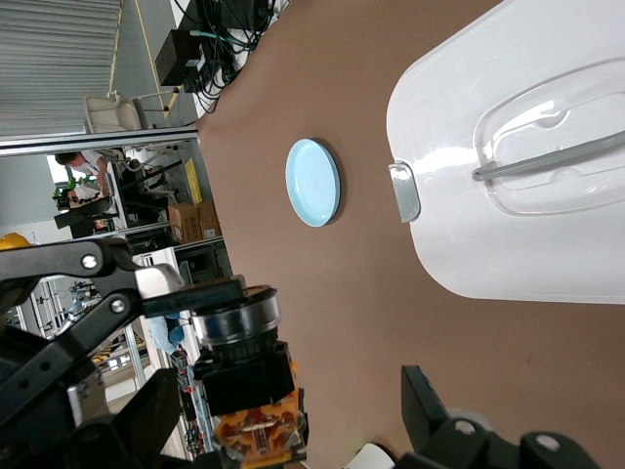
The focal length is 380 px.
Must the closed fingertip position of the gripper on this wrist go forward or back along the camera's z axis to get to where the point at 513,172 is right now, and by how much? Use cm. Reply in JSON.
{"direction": "forward", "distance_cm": 13.8}

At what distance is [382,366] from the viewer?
2.472 ft

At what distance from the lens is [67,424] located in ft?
0.419

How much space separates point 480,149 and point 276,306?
0.253 m

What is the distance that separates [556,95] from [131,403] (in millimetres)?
316

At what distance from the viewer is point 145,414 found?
119 mm

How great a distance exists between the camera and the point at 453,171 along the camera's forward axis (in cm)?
34.8

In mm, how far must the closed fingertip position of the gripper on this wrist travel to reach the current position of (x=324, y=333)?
771

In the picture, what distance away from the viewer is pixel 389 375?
742mm

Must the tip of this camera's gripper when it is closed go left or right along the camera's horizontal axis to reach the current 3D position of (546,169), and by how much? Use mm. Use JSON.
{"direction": "right", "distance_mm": 187}

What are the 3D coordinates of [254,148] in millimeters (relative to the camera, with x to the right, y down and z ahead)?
(-162, -236, 1013)

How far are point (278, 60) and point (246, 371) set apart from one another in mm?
811

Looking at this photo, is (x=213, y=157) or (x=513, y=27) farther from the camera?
(x=213, y=157)

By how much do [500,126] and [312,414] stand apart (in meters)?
0.977

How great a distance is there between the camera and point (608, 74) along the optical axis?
0.796 feet

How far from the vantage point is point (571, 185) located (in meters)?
0.274

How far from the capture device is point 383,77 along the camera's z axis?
595 millimetres

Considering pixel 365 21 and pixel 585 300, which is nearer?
pixel 585 300

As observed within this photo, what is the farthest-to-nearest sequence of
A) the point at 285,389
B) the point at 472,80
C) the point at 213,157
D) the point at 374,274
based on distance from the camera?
the point at 213,157 > the point at 374,274 > the point at 472,80 > the point at 285,389

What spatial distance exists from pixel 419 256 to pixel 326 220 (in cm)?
38.7

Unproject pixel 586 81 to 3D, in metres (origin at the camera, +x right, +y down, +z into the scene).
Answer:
(0.183, -0.104, 0.253)

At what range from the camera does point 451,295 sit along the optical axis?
1.884ft

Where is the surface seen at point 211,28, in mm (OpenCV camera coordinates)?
(-264, -529, 957)

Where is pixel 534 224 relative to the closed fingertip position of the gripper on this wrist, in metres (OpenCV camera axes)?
(0.188, -0.069, 0.138)

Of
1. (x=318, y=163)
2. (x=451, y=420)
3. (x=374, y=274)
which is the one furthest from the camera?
(x=318, y=163)

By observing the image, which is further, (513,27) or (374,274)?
(374,274)

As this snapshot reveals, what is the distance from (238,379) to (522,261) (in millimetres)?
270
